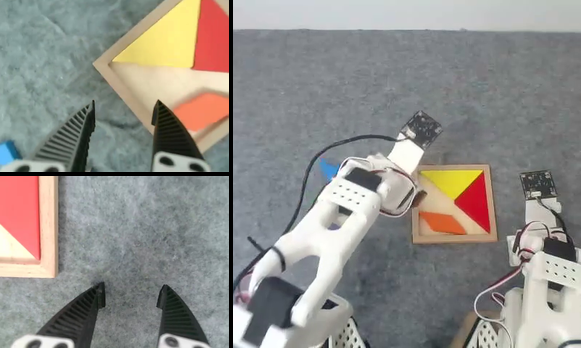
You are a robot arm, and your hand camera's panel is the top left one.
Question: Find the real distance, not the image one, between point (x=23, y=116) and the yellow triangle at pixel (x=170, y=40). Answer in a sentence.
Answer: I'd say 0.147 m.

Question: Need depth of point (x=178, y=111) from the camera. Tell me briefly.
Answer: About 0.149 m from the camera.

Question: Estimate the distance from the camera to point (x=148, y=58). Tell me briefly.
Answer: Estimated at 0.144 m.

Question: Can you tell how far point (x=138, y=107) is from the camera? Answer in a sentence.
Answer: It's 0.148 m away.

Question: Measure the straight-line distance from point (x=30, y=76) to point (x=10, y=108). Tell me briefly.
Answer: 0.037 m

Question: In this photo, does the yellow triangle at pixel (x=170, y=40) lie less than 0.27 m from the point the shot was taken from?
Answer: Yes.

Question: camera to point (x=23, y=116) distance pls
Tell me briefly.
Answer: About 0.158 m from the camera.

